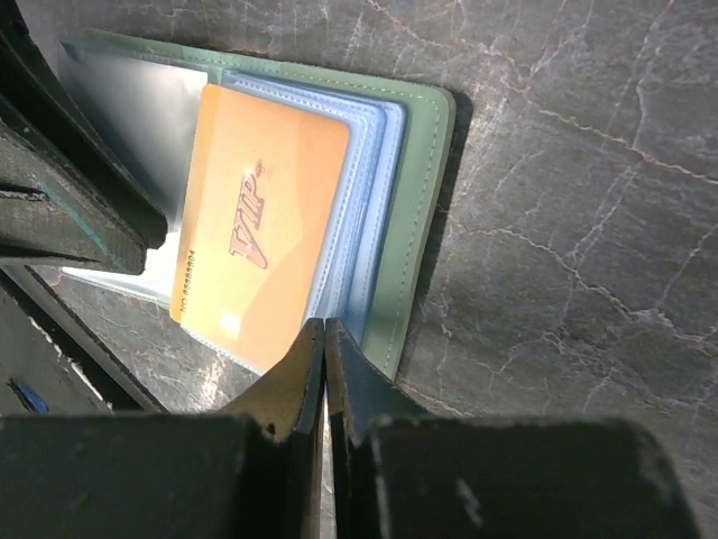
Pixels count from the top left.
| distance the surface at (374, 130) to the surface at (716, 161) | 7.6 cm. |
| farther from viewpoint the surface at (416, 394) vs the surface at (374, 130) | The surface at (416, 394). |
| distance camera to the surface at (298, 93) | 13.8 cm. |
